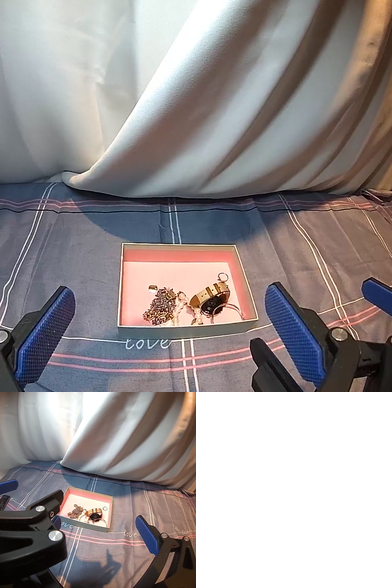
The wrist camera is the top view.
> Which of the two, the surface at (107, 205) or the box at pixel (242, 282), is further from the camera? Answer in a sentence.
Of the surface at (107, 205) and the box at pixel (242, 282), the one sitting further away is the surface at (107, 205).
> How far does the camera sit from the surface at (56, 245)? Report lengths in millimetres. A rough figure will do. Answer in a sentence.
The camera depth at the surface at (56, 245) is 405 millimetres.
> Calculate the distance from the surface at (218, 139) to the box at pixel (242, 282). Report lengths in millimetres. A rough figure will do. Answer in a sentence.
The 3D distance between the surface at (218, 139) and the box at pixel (242, 282) comes to 237 millimetres.
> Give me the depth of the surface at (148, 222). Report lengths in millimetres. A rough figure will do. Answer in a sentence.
The range from the camera to the surface at (148, 222) is 494 millimetres.
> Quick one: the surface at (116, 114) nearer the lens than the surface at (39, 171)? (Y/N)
Y
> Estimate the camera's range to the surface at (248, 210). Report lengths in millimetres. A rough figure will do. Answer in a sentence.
The estimated depth of the surface at (248, 210) from the camera is 575 millimetres.
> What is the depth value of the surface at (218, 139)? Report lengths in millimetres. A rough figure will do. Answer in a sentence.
In this image, the depth of the surface at (218, 139) is roughly 378 millimetres.
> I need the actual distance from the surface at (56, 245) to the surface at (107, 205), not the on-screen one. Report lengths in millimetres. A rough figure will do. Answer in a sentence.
The distance separating the surface at (56, 245) and the surface at (107, 205) is roughly 152 millimetres.
